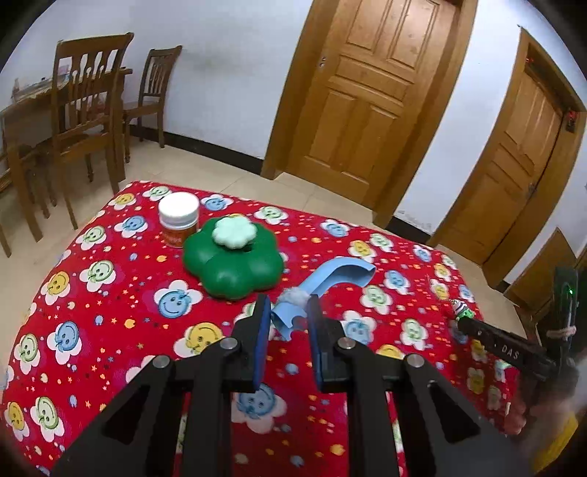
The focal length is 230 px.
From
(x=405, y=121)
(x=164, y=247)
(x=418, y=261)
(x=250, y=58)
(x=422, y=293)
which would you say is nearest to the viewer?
(x=164, y=247)

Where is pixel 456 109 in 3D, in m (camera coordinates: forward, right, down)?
(0.892, 0.990, -0.797)

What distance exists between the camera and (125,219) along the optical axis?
0.689 ft

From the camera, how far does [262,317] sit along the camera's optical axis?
0.093 m

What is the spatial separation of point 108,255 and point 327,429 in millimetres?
244

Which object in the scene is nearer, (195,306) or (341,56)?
(195,306)

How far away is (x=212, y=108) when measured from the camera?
4.534 feet

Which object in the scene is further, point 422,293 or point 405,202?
point 405,202

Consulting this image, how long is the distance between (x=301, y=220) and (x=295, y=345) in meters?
0.170

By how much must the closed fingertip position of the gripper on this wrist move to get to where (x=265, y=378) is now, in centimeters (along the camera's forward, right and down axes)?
(0.9, -1.8, 6.2)

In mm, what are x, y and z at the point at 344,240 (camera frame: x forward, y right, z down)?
(285, 69, -2)

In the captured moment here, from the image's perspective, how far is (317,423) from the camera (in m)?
0.119

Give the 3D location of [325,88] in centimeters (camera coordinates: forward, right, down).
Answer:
(128.1, 24.4, -106.5)

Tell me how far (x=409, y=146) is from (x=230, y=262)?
59.42 inches

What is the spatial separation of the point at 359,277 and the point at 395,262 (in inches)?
6.50

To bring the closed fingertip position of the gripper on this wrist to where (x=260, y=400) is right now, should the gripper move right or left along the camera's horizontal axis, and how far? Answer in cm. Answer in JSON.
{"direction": "left", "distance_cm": 2.0}

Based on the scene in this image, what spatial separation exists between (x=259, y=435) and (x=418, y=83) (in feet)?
5.694

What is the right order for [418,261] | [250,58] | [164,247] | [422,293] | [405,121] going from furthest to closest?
[405,121]
[250,58]
[418,261]
[422,293]
[164,247]

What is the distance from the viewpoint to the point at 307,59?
1.075 m

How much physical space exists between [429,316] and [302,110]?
1587mm

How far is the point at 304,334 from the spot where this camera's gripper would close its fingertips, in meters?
0.061

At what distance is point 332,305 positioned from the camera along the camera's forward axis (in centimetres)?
20.3

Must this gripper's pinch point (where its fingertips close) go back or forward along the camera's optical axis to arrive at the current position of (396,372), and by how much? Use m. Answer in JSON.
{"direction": "back", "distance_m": 0.068}

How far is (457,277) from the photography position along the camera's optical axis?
0.306 m

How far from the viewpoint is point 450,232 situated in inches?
61.24

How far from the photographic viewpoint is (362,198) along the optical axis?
1.646 meters

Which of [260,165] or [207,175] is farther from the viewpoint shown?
[260,165]
